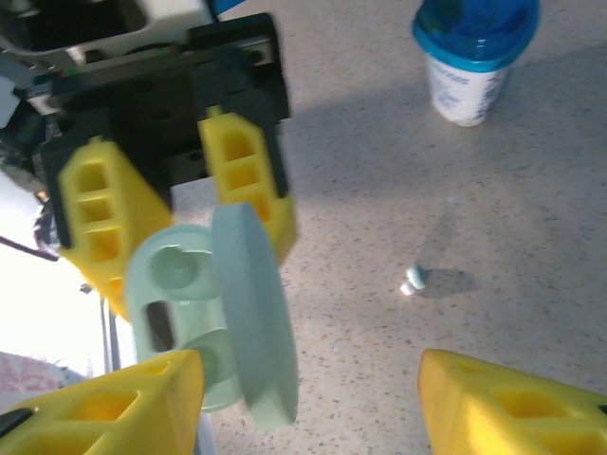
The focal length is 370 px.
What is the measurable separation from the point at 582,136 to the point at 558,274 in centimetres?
13.8

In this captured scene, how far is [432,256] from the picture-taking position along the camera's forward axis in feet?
1.09

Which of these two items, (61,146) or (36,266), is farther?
(36,266)

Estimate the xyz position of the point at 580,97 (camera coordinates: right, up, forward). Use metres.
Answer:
(0.265, 0.129, 0.353)

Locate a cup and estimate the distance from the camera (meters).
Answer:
(470,57), 0.286 meters

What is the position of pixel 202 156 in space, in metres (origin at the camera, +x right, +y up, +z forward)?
(-0.048, 0.035, 0.174)

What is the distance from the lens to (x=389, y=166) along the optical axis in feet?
1.25

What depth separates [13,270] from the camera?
48.0cm

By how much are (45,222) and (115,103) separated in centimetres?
45.8

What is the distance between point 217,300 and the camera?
0.376 ft

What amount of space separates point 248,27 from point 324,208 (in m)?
0.26

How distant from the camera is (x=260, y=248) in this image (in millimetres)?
95

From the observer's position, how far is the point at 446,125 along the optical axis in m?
0.38

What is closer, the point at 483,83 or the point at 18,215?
the point at 483,83

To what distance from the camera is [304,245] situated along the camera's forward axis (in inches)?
14.65

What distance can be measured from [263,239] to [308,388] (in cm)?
25.3

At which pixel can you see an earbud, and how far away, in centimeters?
(414, 279), 31.5 centimeters

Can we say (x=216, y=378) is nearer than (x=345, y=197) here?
Yes

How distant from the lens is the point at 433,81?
353mm
